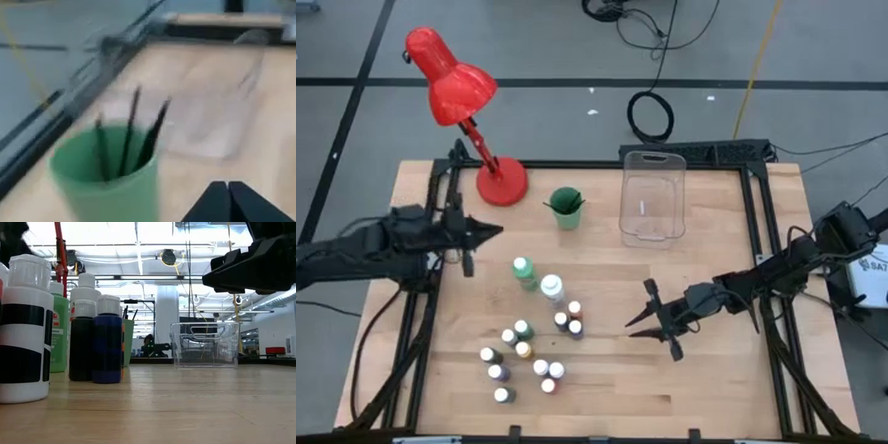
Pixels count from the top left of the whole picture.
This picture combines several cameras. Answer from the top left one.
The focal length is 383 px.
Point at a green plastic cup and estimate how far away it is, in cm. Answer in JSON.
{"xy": [109, 195], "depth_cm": 27.8}
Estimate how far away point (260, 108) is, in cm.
56.2
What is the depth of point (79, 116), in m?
0.575
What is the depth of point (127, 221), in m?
0.304
